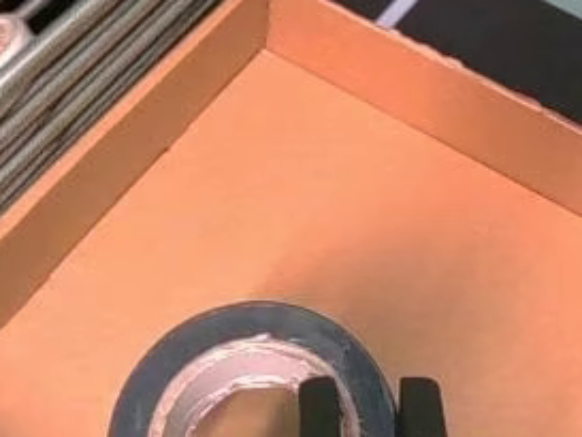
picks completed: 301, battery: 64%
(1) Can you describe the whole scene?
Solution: A roll of grey tape lies in a shallow orange box, with two dark gripper fingertips showing at the bottom edge. Long greyish strips or bars run alongside the box at the upper left, and a dark surface is visible beyond it at the upper right.
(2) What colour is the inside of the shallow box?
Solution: Orange
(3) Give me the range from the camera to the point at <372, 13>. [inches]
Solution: 14.3 in
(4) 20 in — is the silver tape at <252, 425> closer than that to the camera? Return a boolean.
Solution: True
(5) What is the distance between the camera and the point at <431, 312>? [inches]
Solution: 11.2 in
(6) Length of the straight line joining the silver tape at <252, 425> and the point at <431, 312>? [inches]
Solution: 2.8 in
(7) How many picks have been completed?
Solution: 301 picks have been completed.
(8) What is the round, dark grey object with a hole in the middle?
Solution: It is a roll of tape.
